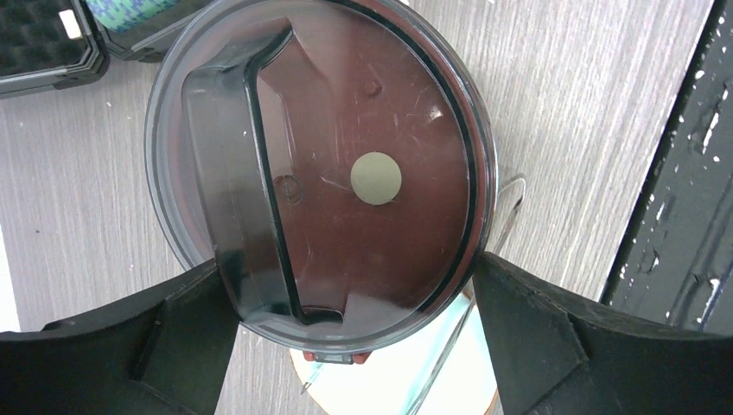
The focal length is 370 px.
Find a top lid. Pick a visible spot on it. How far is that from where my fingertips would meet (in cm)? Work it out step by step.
Where the fingertips would meet: pixel (360, 254), depth ~ 14.9 cm
Top lid: pixel (316, 104), depth ~ 12.6 cm
Forward = object depth - fingertip depth = 12.6 - 14.9 = -2.3 cm
Right of the fingertips ~ -1.4 cm
Down from the fingertips ~ -5.4 cm
Total distance = sqrt(forward**2 + right**2 + down**2) = sqrt((-2.3)**2 + (-1.4)**2 + (-5.4)**2) = 6.0 cm
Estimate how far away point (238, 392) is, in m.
0.443
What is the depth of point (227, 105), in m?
0.104
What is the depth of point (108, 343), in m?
0.068
